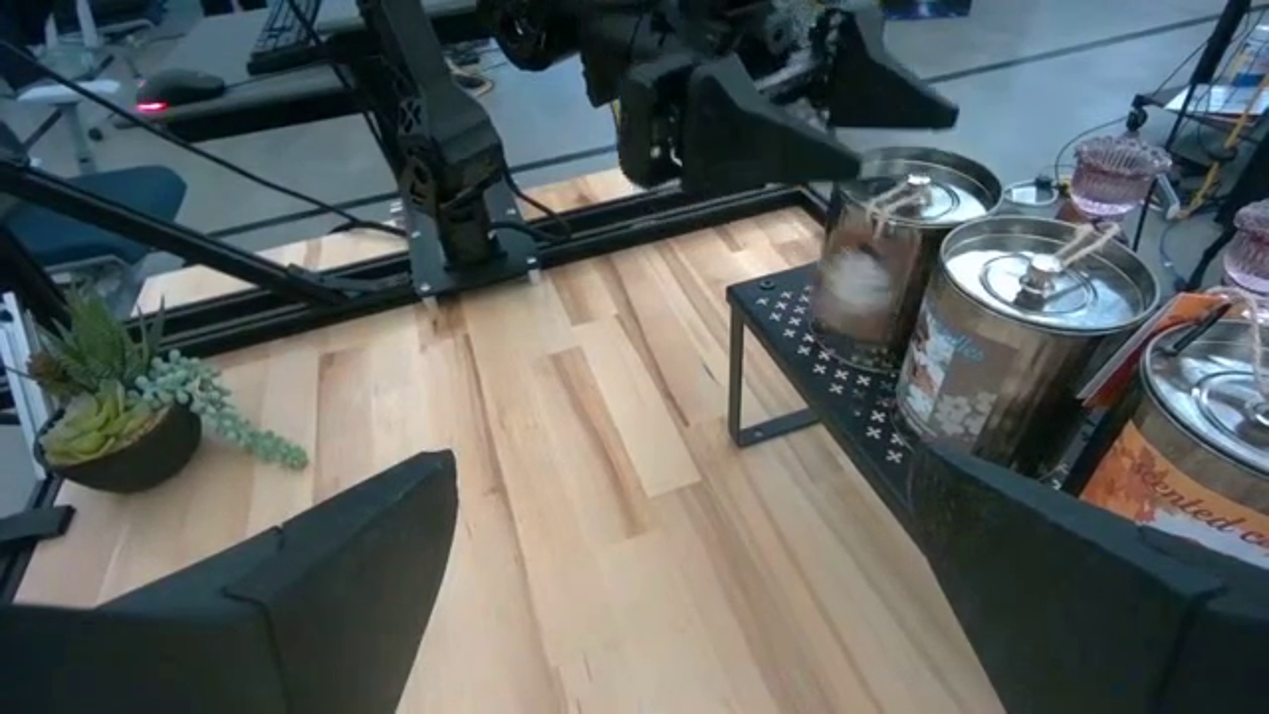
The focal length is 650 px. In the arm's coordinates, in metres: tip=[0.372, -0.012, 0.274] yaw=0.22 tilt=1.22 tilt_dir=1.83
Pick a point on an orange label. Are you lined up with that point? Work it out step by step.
Orange label: at (1139, 486)
Spot straight below the gripper: below the image
Gap right in the image ≈ 0.144 m
Gap up in the image ≈ 0.057 m
Image right, in the arm's axes = (cos(yaw), sin(yaw)) = (cos(0.22), sin(0.22)) = (0.976, 0.218)
Image up, in the arm's axes = (-sin(yaw), cos(yaw)) = (-0.218, 0.976)
Move = gap right · image right + gap up · image up = 0.144 · (0.976, 0.218) + 0.057 · (-0.218, 0.976) = (0.128, 0.087) m
New position = tip + move = (0.372, -0.012) + (0.128, 0.087) = (0.500, 0.075) m
Length of the move = √(0.128² + 0.087²) = 0.155 m
Lined up (within 0.02 m)? 0.155 ≥ 0.02, so no
